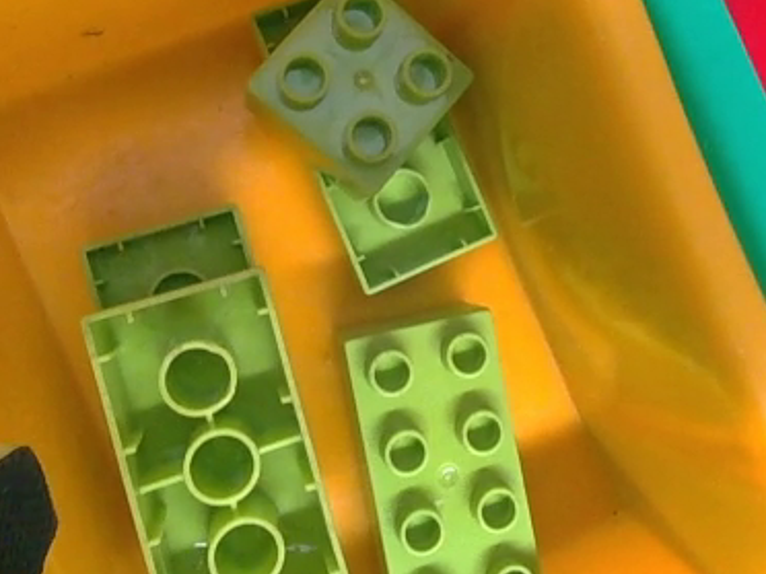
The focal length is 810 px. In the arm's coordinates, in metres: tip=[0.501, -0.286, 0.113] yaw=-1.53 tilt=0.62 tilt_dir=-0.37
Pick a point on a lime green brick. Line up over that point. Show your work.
Lime green brick: pixel (429, 381)
Where the gripper would land: (339, 402)
Error right in the image ≈ 0.017 m
Error up in the image ≈ 0.004 m
Image right, in the arm's axes = (cos(yaw), sin(yaw)) = (cos(-1.53), sin(-1.53)) = (0.041, -0.999)
Image up, in the arm's axes = (-sin(yaw), cos(yaw)) = (0.999, 0.041)
Move = error right · image right + error up · image up = 0.017 · (0.041, -0.999) + 0.004 · (0.999, 0.041) = (0.005, -0.017) m
New position = tip + move = (0.501, -0.286) + (0.005, -0.017) = (0.506, -0.303) m
Length of the move = √(0.005² + (-0.017)²) = 0.018 m
Lined up before the move (within 0.02 m)? 0.018 < 0.02, so yes
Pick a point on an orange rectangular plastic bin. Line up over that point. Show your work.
Orange rectangular plastic bin: pixel (25, 56)
Where the gripper would land: (339, 402)
Error right in the image ≈ -0.061 m
Error up in the image ≈ 0.066 m
Image right, in the arm's axes = (cos(yaw), sin(yaw)) = (cos(-1.53), sin(-1.53)) = (0.041, -0.999)
Image up, in the arm's axes = (-sin(yaw), cos(yaw)) = (0.999, 0.041)
Move = error right · image right + error up · image up = -0.061 · (0.041, -0.999) + 0.066 · (0.999, 0.041) = (0.063, 0.064) m
New position = tip + move = (0.501, -0.286) + (0.063, 0.064) = (0.564, -0.222) m
Length of the move = √(0.063² + 0.064²) = 0.090 m
Lined up before the move (within 0.02 m)? 0.090 ≥ 0.02, so no
